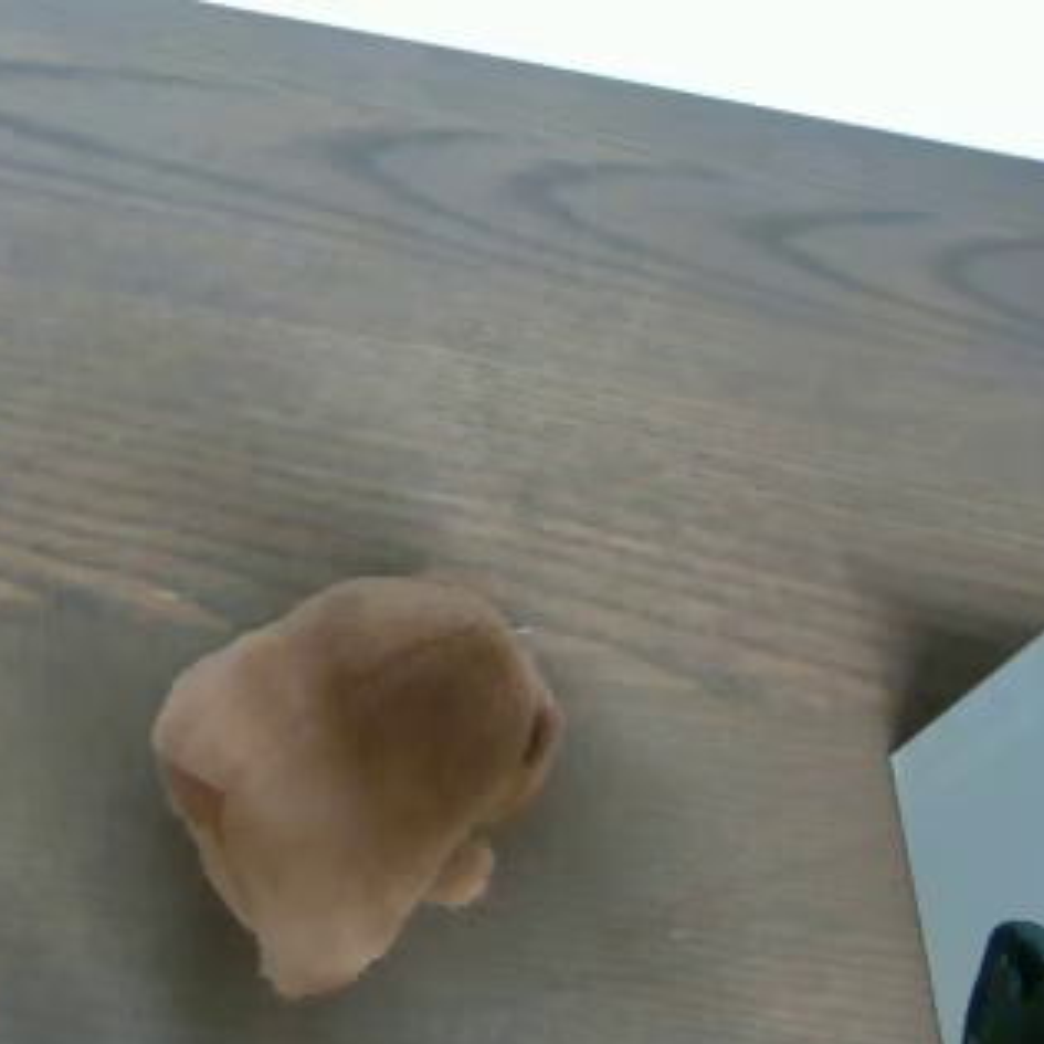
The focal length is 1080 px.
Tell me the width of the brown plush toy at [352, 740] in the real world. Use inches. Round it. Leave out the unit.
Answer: 4
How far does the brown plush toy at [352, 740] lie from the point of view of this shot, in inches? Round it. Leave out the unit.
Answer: 10
